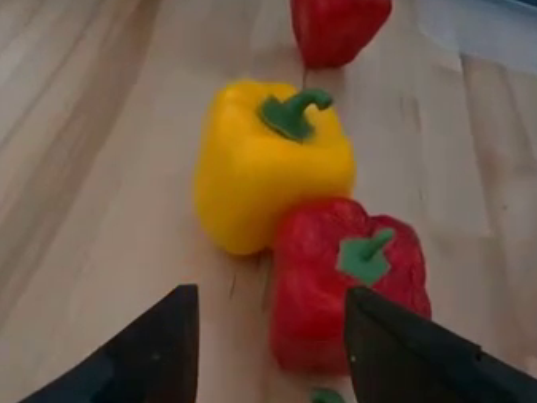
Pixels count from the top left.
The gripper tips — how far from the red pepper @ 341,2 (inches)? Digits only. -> 11.6
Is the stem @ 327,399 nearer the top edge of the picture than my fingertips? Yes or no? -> no
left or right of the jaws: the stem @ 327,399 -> right
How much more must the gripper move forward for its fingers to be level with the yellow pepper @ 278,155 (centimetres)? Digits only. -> 11.7
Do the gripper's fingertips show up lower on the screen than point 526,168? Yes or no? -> yes
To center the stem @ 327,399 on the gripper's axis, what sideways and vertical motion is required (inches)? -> right by 1.0, down by 2.8
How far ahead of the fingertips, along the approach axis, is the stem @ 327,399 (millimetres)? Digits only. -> 61
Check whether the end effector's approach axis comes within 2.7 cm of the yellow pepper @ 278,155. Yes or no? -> yes
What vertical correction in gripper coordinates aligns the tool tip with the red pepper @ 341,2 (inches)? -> up by 3.0
